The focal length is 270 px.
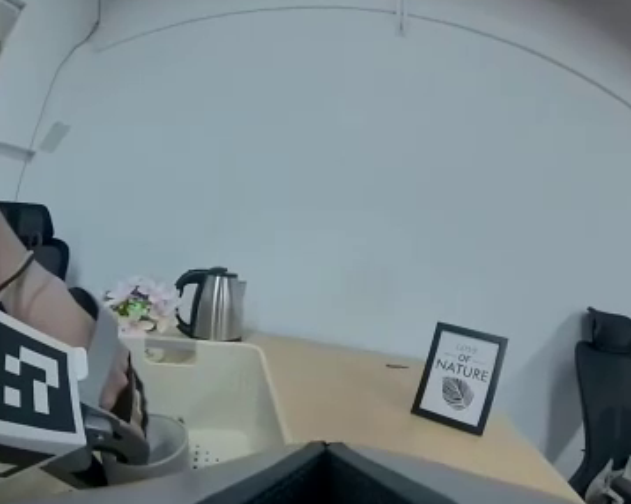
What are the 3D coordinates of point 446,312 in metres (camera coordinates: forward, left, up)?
(0.881, -0.475, -0.204)

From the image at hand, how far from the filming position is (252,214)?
100.2 cm

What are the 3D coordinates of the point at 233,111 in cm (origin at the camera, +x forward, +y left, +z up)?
(104.4, 32.4, 57.3)

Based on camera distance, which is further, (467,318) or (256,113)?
(256,113)

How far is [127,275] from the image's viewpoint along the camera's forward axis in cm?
106.6

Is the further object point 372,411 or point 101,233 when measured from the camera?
point 101,233

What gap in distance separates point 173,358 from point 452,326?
532mm

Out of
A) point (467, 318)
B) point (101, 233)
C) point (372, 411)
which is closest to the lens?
point (372, 411)

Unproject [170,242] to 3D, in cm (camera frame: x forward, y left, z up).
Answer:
(104.5, 59.7, 5.9)

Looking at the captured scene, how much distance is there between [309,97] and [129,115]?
86.6 cm

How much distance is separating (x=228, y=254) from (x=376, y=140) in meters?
0.687

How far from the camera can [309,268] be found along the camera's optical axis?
3.140 ft

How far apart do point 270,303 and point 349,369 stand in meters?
0.408

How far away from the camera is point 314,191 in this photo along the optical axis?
3.199ft

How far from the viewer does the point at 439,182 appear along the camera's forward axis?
0.918 meters

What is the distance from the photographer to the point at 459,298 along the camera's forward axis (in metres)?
0.879

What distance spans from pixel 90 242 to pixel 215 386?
126.8 cm

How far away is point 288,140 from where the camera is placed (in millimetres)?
1003

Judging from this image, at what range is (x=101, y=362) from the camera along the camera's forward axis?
0.153 meters

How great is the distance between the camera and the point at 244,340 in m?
0.809

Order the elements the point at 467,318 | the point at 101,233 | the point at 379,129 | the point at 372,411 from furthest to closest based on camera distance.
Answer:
1. the point at 101,233
2. the point at 379,129
3. the point at 467,318
4. the point at 372,411

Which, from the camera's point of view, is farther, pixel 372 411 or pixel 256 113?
pixel 256 113

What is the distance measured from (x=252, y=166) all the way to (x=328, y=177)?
0.289 m
